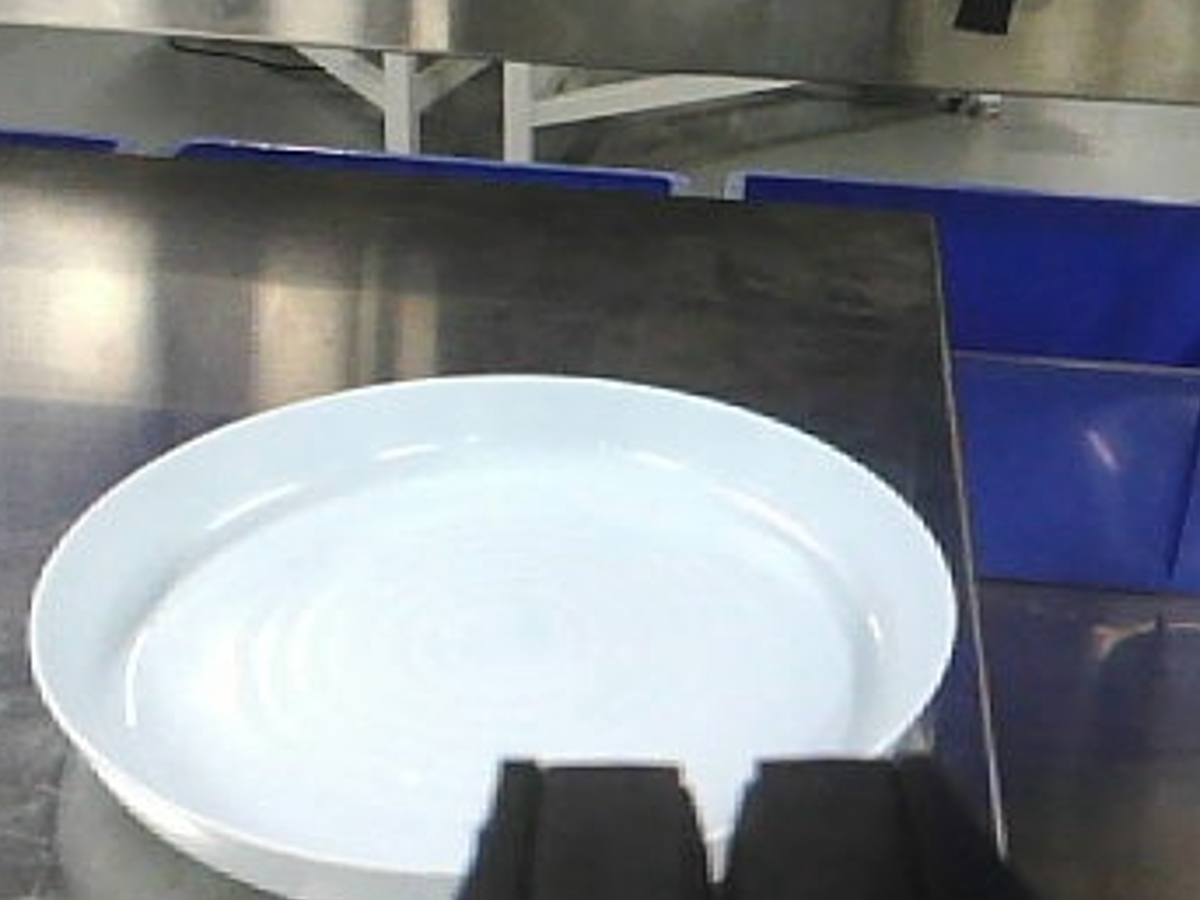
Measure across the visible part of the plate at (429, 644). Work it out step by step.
Physical span: about 17.4 cm
Edges: (73, 737), (916, 518)
Span in pixels = sqrt((916 - 73)^2 + (737 - 518)^2) = 871 px
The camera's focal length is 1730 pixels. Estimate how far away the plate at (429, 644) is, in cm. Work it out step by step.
Distance from the camera = focal length * physical span / span in pixels = 1730 * 17.4 / 871 = 34.6 cm
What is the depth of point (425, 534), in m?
0.397
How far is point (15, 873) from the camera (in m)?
0.297
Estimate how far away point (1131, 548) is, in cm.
111.2
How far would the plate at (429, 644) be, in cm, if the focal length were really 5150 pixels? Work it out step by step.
Distance from the camera = focal length * physical span / span in pixels = 5150 * 17.4 / 871 = 102.9 cm
